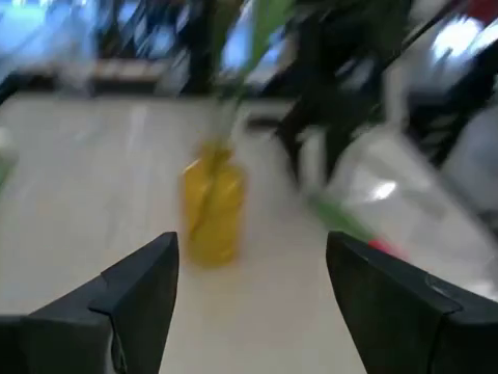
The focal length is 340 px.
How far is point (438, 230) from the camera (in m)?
0.44
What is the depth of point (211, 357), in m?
0.29
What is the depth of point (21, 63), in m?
0.70
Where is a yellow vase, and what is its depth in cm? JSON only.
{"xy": [213, 178], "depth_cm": 31.1}
